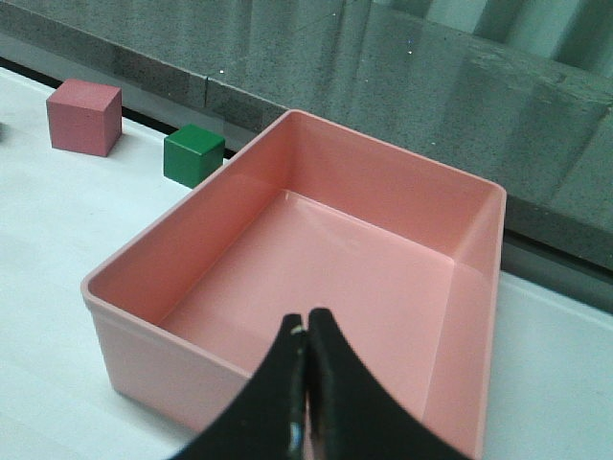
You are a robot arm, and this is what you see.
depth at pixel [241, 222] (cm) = 46.3
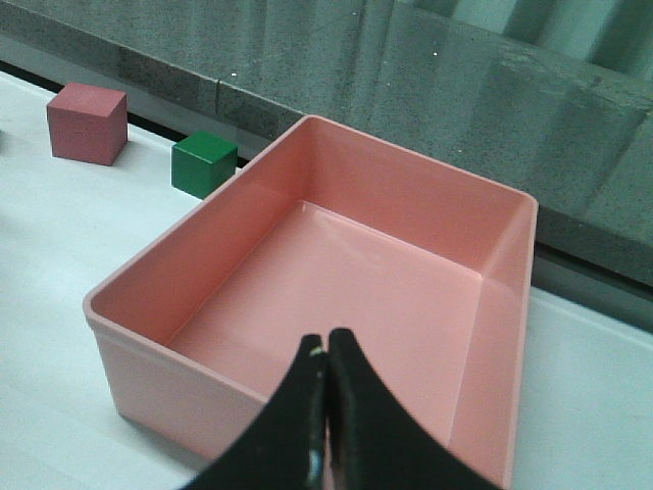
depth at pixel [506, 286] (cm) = 40.6
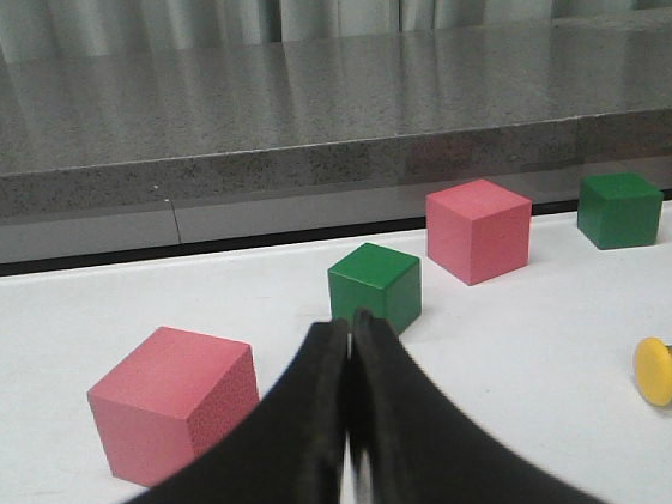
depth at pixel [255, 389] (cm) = 34.3
